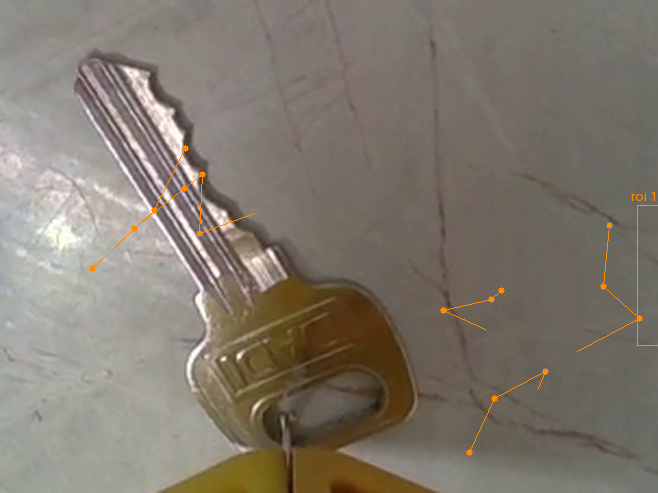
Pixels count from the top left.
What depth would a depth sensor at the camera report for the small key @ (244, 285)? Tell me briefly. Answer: About 0.097 meters.
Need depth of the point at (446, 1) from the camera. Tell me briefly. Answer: Roughly 0.081 meters from the viewpoint.
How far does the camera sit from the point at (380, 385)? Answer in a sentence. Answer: That's 0.100 meters.
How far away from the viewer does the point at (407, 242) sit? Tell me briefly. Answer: 0.092 meters.
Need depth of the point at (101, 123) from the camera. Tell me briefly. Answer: Roughly 0.090 meters from the viewpoint.
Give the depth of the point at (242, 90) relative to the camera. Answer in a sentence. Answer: The depth is 0.087 meters.
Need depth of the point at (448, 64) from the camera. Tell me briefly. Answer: Looks like 0.084 meters.
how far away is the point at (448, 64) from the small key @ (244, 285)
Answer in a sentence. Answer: That's roughly 0.033 meters.
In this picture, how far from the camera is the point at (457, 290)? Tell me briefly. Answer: Somewhere near 0.094 meters.
